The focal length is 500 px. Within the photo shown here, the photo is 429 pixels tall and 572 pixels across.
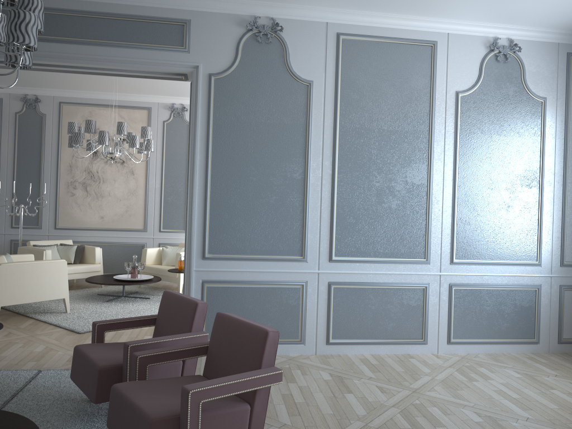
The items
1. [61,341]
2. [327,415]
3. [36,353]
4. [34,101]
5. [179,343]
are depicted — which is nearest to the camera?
[179,343]

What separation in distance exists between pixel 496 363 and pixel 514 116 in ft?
6.68

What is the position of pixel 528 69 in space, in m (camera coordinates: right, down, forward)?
(2.06, -1.16, 4.21)

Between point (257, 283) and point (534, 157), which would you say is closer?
point (257, 283)

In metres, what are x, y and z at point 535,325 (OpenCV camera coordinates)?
(2.13, 1.02, 4.21)

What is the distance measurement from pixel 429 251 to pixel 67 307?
3620mm

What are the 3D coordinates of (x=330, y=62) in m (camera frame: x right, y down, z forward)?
(0.36, -1.15, 3.97)

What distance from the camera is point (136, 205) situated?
7289mm

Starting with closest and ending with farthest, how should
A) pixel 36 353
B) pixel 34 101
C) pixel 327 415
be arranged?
pixel 327 415
pixel 36 353
pixel 34 101

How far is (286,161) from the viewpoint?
3.92 m

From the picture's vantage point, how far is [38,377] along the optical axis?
3.20 m

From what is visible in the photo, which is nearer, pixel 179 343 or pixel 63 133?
pixel 179 343

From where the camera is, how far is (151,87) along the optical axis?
6785mm

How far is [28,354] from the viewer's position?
12.2ft

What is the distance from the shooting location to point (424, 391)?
322 cm

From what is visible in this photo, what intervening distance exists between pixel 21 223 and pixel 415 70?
539 cm

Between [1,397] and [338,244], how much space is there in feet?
8.13

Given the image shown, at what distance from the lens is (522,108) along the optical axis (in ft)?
13.8

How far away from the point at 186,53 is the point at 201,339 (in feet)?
7.33

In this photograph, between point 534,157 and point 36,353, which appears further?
point 534,157

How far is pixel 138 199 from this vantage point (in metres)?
7.29

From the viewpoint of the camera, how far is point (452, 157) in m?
4.11

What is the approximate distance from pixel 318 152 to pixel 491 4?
1698mm
